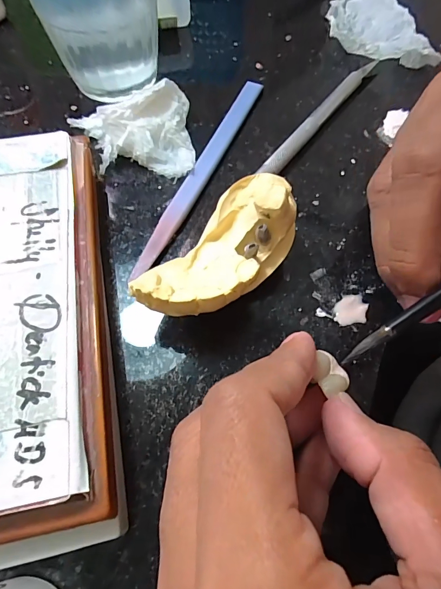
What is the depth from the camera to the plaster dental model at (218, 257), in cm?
13.1
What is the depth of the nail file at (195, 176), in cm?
16.9
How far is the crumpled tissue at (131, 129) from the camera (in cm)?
16.8
